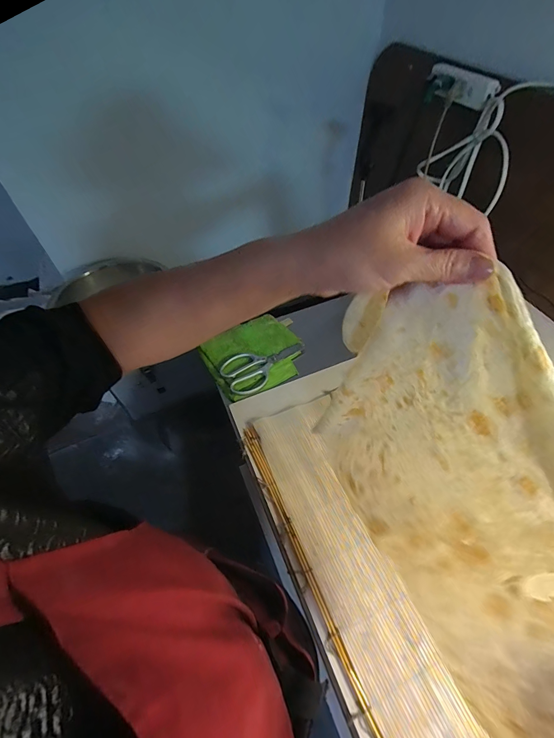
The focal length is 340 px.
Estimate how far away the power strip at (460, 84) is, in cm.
85.1
